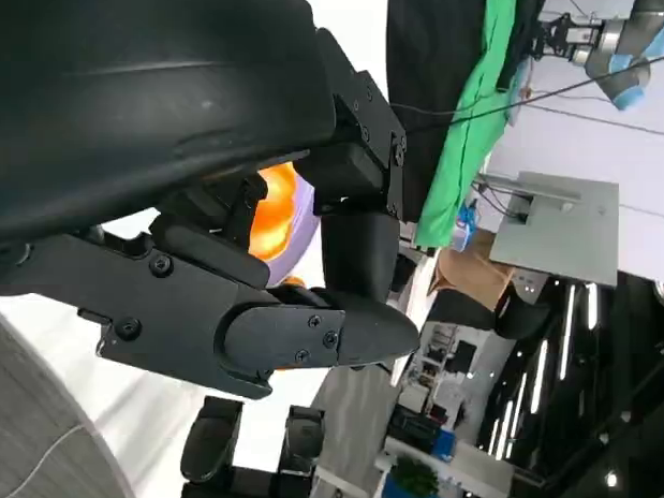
* **farther target (point 537,379, point 622,10):** Point 537,379
* **depth at point 508,169:** 2.18 m
* **depth to point 17,462:** 1.11 m
* **more remote of point 382,78 and point 101,465:** Point 101,465
